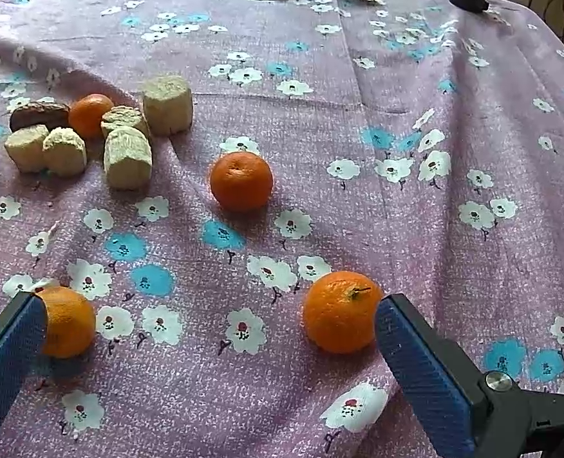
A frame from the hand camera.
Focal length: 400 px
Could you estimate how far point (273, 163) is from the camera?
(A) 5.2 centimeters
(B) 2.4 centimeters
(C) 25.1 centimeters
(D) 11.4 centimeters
(C) 25.1 centimeters
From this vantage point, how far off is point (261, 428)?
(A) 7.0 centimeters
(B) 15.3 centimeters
(B) 15.3 centimeters
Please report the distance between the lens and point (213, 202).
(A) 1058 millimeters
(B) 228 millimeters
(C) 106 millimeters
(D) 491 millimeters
(B) 228 millimeters
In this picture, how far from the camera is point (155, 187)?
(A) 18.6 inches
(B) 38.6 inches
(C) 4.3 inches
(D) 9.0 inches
(D) 9.0 inches
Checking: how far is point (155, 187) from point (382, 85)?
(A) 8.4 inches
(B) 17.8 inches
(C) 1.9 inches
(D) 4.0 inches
(A) 8.4 inches
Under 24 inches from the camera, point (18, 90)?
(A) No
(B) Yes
(B) Yes
